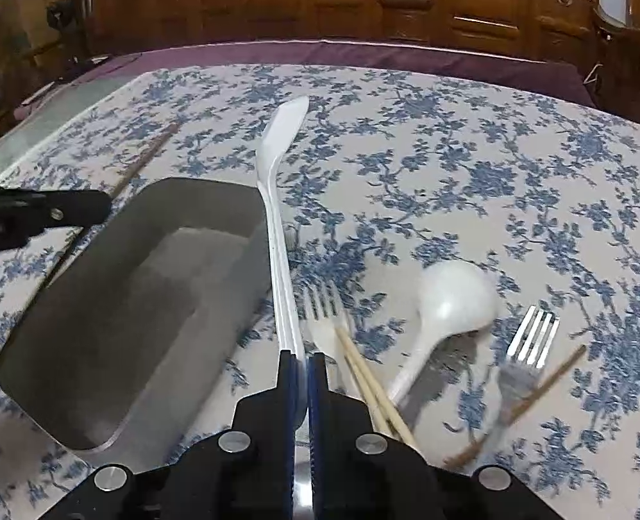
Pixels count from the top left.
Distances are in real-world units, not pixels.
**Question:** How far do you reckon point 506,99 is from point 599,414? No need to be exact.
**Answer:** ~45 centimetres

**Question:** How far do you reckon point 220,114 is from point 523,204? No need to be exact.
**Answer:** ~40 centimetres

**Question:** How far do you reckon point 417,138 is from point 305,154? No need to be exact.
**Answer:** ~13 centimetres

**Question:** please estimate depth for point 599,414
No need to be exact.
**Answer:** ~18 centimetres

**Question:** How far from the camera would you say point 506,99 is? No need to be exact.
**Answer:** ~49 centimetres

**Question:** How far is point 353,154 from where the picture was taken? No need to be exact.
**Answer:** ~40 centimetres

